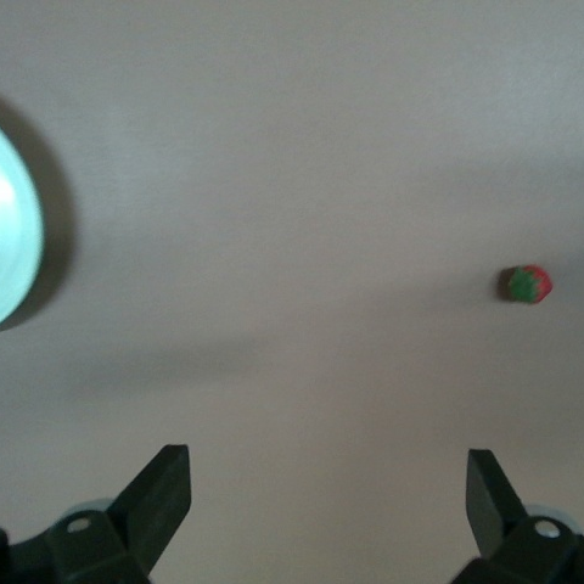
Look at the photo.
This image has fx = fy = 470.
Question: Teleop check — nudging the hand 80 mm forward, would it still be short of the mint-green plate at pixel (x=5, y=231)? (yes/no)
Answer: Yes

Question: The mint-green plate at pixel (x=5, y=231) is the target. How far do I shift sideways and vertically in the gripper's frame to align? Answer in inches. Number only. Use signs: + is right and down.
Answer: -10.1, -3.7

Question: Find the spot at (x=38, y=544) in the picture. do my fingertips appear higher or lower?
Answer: Higher

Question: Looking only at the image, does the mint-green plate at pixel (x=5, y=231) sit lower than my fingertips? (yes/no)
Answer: No

